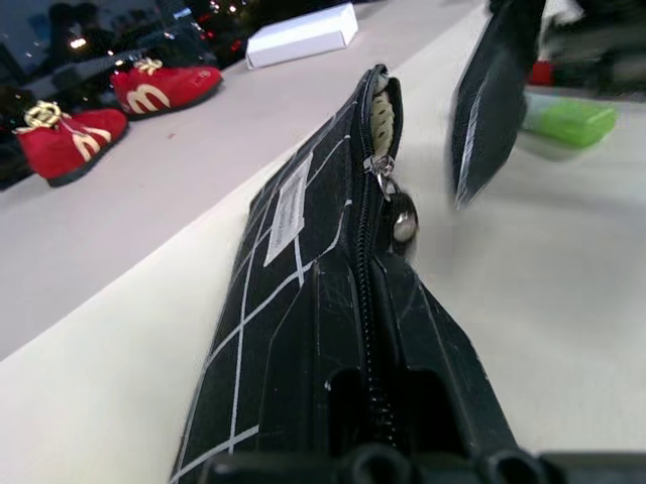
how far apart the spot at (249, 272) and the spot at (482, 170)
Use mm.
Around 99 mm.

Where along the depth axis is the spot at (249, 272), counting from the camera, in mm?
Maybe 168 mm.

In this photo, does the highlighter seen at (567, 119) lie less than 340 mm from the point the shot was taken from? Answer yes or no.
Yes.

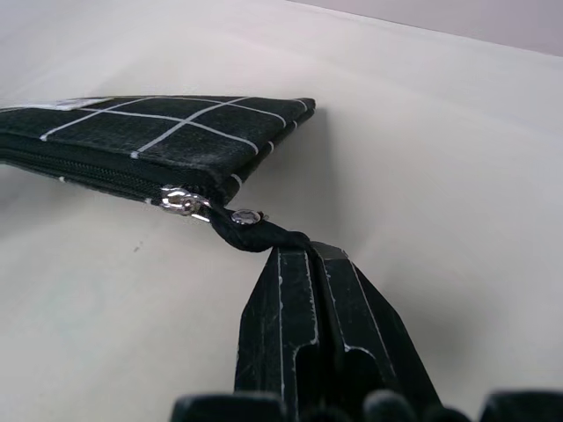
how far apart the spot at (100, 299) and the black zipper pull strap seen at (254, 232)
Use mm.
Around 134 mm.

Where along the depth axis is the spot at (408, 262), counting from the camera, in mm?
Maybe 154 mm.

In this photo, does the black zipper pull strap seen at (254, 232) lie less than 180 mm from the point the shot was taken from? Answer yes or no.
Yes.

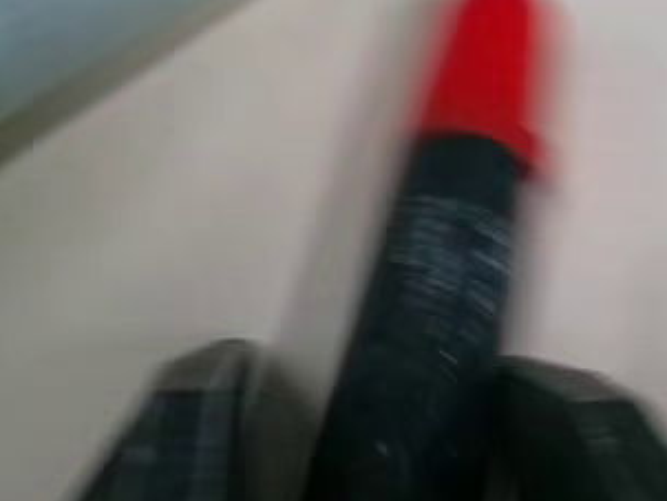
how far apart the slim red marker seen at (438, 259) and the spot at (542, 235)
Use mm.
Around 28 mm.

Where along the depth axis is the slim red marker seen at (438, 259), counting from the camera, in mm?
Maybe 98 mm.

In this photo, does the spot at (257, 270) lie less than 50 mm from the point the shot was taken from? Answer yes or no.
No.

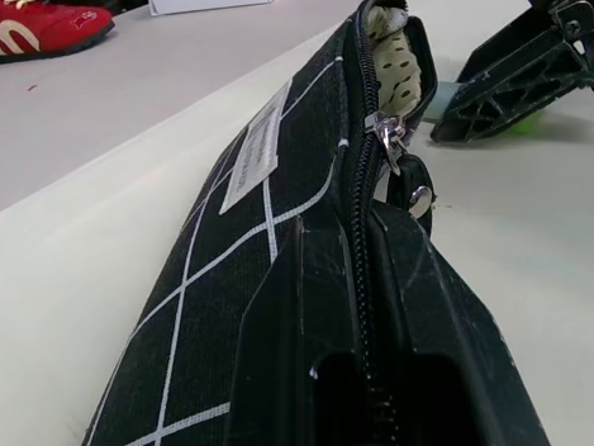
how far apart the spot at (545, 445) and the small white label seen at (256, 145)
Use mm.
Around 131 mm.

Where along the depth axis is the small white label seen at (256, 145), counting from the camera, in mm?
Maybe 171 mm.

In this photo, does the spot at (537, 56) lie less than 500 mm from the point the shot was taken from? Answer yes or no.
Yes.

